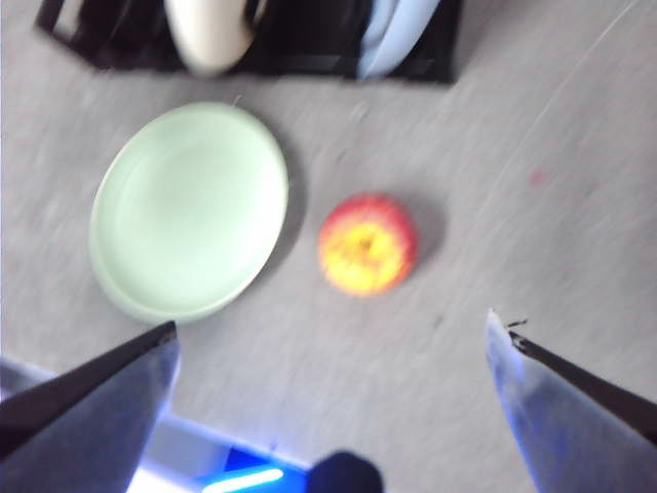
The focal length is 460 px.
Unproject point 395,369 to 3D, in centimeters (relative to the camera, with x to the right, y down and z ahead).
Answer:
(4.4, 9.3, 34.7)

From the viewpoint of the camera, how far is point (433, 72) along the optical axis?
1.218ft

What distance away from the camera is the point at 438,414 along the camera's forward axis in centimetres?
33.0

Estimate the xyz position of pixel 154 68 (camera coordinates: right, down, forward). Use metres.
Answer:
(-0.189, -0.183, 0.482)

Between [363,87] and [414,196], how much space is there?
0.374 ft

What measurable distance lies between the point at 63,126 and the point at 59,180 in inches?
2.55

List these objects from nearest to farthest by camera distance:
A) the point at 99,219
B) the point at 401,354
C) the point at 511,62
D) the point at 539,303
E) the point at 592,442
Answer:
the point at 592,442
the point at 539,303
the point at 401,354
the point at 511,62
the point at 99,219

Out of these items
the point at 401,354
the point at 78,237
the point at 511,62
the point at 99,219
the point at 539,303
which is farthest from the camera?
the point at 78,237

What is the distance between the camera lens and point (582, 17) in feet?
1.19

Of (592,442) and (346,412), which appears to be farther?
(346,412)

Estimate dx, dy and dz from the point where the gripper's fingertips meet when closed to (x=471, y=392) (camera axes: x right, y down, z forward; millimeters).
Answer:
(95, 78, 193)

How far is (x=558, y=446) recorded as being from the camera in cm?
10.0

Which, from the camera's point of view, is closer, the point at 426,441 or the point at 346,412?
the point at 426,441

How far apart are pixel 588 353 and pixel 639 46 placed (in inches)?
9.05

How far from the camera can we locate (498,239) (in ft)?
1.13

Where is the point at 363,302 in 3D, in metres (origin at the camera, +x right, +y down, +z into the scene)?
(0.022, 0.046, 0.366)

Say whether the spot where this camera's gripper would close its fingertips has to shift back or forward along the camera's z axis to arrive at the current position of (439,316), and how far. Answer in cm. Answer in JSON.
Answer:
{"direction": "forward", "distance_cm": 21.2}

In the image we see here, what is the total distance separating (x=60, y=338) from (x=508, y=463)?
1.350 feet

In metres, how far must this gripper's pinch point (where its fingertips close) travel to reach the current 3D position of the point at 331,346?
0.24

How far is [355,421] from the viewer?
0.35m

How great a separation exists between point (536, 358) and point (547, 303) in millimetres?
239

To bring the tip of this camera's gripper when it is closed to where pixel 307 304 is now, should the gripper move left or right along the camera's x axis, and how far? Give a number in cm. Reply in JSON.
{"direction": "left", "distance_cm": 2.4}

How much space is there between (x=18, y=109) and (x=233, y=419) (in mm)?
454

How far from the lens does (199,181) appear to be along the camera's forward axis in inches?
17.46

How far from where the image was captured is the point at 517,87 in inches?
14.42

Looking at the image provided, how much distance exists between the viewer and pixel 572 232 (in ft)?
1.08

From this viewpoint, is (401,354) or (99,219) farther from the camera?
(99,219)
